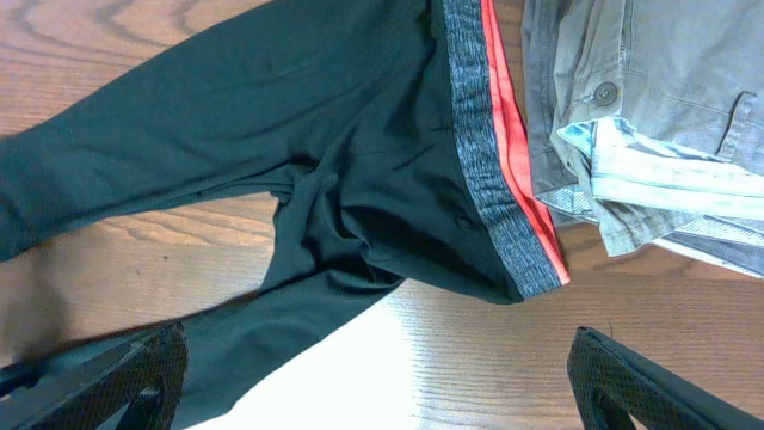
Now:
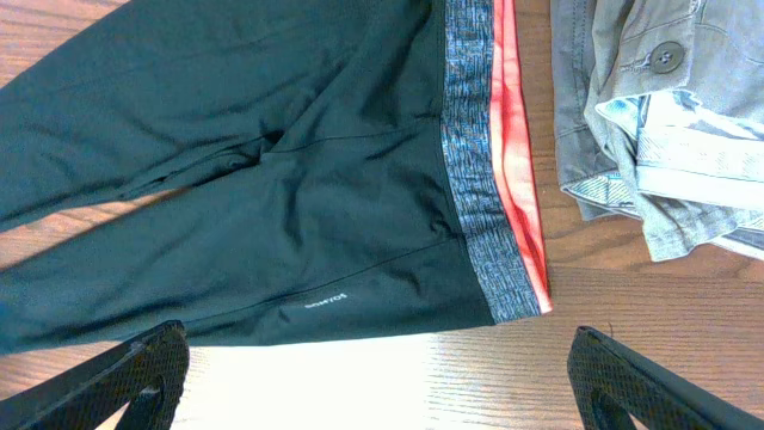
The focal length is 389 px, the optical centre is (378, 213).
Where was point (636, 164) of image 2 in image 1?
[591, 176]
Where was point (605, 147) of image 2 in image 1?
[567, 164]
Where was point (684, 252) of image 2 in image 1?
[633, 248]
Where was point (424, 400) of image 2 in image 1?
[421, 389]
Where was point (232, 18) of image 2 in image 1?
[264, 59]
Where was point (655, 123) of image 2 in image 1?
[603, 144]
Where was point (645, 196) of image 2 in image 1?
[599, 202]
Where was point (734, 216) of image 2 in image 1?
[672, 221]
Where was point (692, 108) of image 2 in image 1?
[630, 133]
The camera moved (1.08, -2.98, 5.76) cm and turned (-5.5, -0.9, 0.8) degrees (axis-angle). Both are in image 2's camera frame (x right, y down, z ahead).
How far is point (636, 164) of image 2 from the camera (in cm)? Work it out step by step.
In image 1: (591, 176)
Lens distortion: small
Corrected for the turn = (591, 176) rotated by (5.5, 0.9, -0.8) degrees = (601, 134)
Disparity in x = 601 − 636 = -35 px
Pixels from centre = 601 − 378 = 223 px
Depth = (focal length × move right − pixels from centre × move ahead) / disparity = (389 × 1.08 − 223 × 5.76) / (-35) = (420.12 − 1284.48) / (-35) = -864.36 / (-35) = 24.7 cm
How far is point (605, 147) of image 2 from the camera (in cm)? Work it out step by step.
In image 1: (567, 164)
Lens distortion: small
Corrected for the turn = (567, 164) rotated by (5.5, 0.9, -0.8) degrees = (577, 122)
Disparity in x = 577 − 605 = -28 px
Pixels from centre = 577 − 378 = 199 px
Depth = (focal length × move right − pixels from centre × move ahead) / disparity = (389 × 1.08 − 199 × 5.76) / (-28) = (420.12 − 1146.24) / (-28) = -726.12 / (-28) = 25.9 cm
